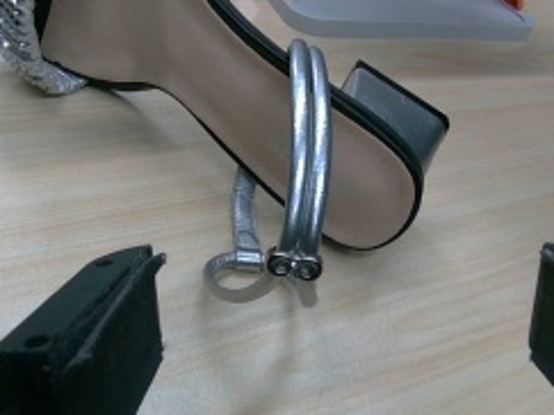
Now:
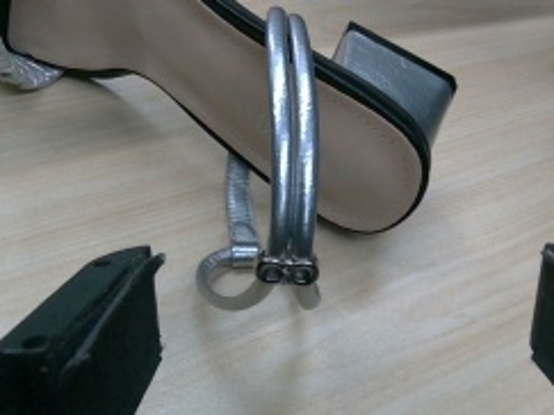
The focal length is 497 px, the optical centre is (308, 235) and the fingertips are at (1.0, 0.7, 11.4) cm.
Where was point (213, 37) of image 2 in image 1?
[236, 61]
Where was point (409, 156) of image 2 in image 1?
[405, 180]
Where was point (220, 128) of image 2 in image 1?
[233, 144]
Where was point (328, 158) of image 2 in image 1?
[335, 174]
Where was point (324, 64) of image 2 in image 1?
[335, 93]
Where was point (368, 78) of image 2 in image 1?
[372, 109]
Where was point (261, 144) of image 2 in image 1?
[270, 161]
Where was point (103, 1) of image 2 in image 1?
[137, 20]
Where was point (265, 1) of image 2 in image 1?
[278, 36]
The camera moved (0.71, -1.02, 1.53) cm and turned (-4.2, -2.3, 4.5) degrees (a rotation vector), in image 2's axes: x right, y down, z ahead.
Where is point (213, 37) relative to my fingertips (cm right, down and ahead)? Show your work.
In image 1: (236, 61)
Lens distortion: small
With the camera's turn undone = (236, 61) rotated by (4.2, 2.3, -4.5) degrees = (239, 26)
Parallax in x = 239 - 213 = 26 px
Pixels from centre = 239 - 308 = -69 px
Depth = (focal length * move right - pixels from centre * move ahead) / parallax = (497 * 0.71 - (-69) * 1.53) / 26 = (352.87 - (-105.57)) / 26 = 458.44 / 26 = 17.6 cm
Right of the camera = (x - centre x) * depth / focal length = (213 - 308) * 17.6 / 497 = -3.4 cm
Down from the camera = (y - centre y) * depth / focal length = (37 - 235) * 17.6 / 497 = -7.0 cm
From the fingertips = (right, down, depth) - fingertips = (-3.4, -7.0, 17.6) - (1.0, 0.7, 11.4) = (-4.4, -7.7, 6.2) cm
Between the fingers? no
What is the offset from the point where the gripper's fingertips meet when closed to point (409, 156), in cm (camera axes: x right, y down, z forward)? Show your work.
In image 1: (405, 180)
Lens distortion: small
With the camera's turn undone = (405, 180) rotated by (4.2, 2.3, -4.5) degrees = (421, 134)
Parallax in y = 134 - 156 = -22 px
Pixels from centre = 134 - 235 = -101 px
Depth = (focal length * move down - pixels from centre * move ahead) / parallax = (497 * (-1.02) - (-101) * 1.53) / (-22) = (-506.94 - (-154.53)) / (-22) = -352.41 / (-22) = 16.0 cm
Right of the camera = (x - centre x) * depth / focal length = (409 - 308) * 16.0 / 497 = 3.3 cm
Down from the camera = (y - centre y) * depth / focal length = (156 - 235) * 16.0 / 497 = -2.5 cm
From the fingertips = (right, down, depth) - fingertips = (3.3, -2.5, 16.0) - (1.0, 0.7, 11.4) = (2.3, -3.2, 4.6) cm
Between the fingers? no
